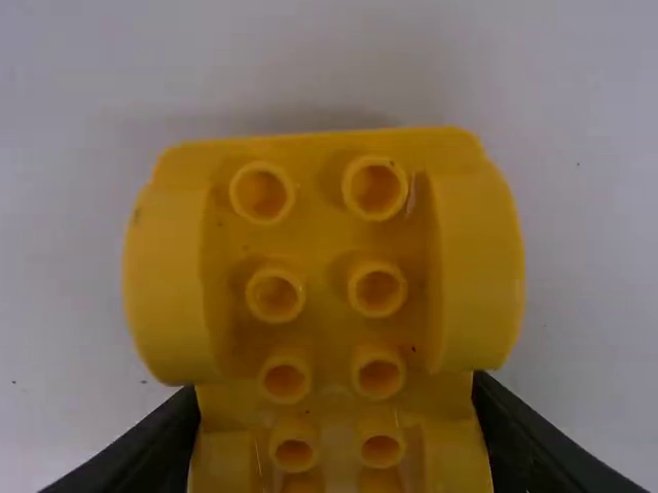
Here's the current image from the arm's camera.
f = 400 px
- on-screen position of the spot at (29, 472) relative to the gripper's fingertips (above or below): below
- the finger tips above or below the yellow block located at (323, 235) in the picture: below
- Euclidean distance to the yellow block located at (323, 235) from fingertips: 0.049 m
